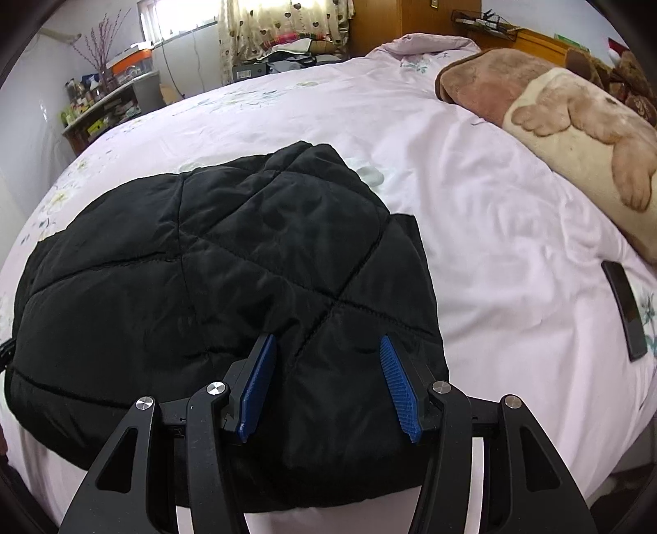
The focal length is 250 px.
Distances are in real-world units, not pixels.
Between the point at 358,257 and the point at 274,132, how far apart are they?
0.356m

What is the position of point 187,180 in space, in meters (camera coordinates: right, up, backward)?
(-0.109, 0.075, -0.166)

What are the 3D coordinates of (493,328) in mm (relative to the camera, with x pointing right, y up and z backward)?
(129, -41, -162)

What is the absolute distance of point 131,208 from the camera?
0.149m

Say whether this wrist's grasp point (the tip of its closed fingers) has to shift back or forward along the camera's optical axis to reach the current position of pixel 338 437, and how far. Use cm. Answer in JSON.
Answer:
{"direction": "back", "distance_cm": 3.6}

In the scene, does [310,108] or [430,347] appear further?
[310,108]

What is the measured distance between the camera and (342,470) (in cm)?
8.5

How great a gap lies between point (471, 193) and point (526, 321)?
168mm

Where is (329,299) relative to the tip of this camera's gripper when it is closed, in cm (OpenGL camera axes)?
(0.0, 2.4, 0.0)

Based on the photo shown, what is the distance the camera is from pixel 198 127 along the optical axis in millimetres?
469

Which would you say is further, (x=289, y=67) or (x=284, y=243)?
(x=289, y=67)

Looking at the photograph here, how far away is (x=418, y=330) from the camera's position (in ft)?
0.418

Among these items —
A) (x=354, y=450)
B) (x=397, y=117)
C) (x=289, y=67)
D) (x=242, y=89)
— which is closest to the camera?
(x=354, y=450)

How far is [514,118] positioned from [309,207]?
50.6 cm

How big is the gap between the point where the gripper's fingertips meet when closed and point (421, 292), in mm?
59

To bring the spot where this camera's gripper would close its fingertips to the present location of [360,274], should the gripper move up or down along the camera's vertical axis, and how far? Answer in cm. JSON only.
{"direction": "up", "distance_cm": 3.7}

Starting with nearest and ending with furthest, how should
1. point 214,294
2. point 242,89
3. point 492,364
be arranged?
point 214,294
point 492,364
point 242,89

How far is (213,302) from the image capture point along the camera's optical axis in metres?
0.119

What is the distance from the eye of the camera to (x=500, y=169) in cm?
28.3

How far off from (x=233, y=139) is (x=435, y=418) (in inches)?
18.94

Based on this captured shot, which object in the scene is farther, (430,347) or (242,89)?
(242,89)

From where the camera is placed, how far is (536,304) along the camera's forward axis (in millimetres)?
166

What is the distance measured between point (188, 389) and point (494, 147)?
48.9cm

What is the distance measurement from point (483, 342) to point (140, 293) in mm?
228

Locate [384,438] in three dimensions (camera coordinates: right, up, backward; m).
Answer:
(0.025, -0.070, -0.090)

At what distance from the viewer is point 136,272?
0.387 feet

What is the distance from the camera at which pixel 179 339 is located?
10.8cm
